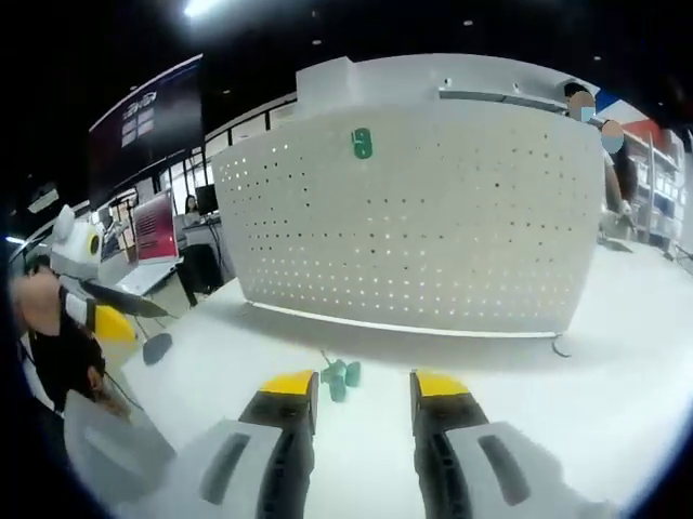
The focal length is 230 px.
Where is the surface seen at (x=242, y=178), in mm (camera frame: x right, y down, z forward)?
(-227, -167, 375)

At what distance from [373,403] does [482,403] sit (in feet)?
0.49

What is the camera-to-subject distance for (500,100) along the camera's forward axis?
1.50 meters

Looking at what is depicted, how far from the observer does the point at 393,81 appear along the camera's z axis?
208.6cm

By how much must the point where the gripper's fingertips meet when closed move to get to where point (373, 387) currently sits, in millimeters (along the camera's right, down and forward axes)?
(6, 118, 165)

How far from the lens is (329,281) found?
40.6cm

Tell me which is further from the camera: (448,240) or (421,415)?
(448,240)

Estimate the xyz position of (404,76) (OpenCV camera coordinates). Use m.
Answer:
(0.526, -2.283, 2.013)

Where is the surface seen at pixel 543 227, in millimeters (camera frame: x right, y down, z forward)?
(259, -54, 247)

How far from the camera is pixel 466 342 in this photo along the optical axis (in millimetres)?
349

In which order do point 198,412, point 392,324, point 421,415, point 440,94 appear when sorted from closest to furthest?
1. point 421,415
2. point 198,412
3. point 392,324
4. point 440,94

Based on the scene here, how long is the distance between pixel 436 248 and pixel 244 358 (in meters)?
0.38

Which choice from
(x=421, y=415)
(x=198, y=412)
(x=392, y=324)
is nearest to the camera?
(x=421, y=415)

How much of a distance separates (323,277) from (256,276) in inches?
6.99

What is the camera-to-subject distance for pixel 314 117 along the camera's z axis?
0.936ft

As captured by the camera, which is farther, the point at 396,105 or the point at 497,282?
the point at 497,282

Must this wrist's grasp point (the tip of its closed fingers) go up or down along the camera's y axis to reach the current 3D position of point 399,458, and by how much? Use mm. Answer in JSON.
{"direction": "down", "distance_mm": 162}

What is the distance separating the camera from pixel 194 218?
2594 mm

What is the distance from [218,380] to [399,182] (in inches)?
16.94

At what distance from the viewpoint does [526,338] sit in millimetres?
318

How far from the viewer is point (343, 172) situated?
1.024 ft

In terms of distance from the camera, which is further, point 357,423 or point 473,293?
point 473,293

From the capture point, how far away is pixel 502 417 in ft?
0.66

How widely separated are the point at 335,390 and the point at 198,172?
19.866 ft

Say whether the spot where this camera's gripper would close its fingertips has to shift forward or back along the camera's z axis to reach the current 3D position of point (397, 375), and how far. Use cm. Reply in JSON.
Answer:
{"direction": "forward", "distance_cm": 18.0}

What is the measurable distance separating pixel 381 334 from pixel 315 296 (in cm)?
14.4

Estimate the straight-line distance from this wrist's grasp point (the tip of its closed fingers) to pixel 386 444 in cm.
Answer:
17.4
